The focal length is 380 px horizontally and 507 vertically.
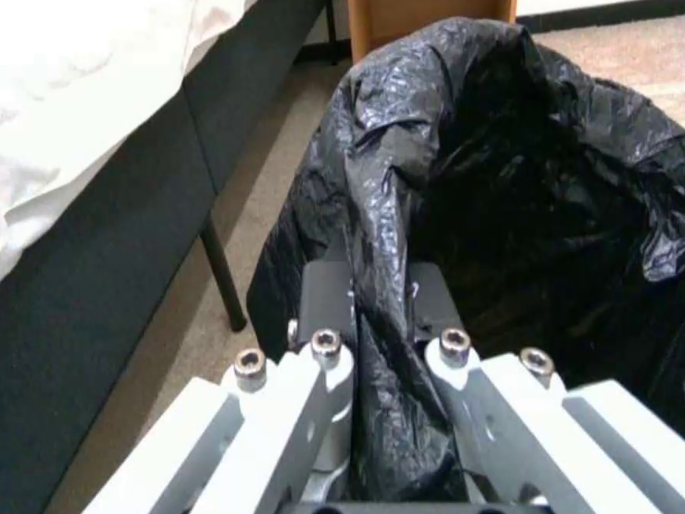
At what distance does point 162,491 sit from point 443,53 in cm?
12.3

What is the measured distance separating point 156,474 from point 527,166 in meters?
0.179

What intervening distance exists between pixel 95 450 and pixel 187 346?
0.523ft

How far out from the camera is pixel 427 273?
12.0cm

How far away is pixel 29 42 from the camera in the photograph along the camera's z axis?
20.5cm

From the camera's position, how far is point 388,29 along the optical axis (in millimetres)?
1189

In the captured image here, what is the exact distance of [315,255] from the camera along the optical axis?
5.52 inches

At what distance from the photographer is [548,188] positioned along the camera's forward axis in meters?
0.188

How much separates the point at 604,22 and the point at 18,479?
1.556 meters

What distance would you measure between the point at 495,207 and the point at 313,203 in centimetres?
10.2

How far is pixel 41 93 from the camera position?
220mm

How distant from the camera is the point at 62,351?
0.277 metres

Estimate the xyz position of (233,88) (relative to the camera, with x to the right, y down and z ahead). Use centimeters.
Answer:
(-16.0, -18.5, 54.8)

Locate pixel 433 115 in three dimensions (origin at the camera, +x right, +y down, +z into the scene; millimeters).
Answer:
(28, -32, 115)

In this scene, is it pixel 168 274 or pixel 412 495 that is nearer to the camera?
pixel 412 495

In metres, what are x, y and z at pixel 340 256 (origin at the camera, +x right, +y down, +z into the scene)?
(-0.001, 0.000, 0.126)

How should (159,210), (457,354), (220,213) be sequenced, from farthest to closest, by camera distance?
(220,213)
(159,210)
(457,354)

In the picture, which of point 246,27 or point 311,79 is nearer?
point 246,27

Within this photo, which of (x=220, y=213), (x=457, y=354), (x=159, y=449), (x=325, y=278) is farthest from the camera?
(x=220, y=213)

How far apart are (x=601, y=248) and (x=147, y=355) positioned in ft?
1.971

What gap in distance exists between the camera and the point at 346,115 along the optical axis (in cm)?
13.0

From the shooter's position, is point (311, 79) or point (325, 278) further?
point (311, 79)

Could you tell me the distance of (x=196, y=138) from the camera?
1.487 feet
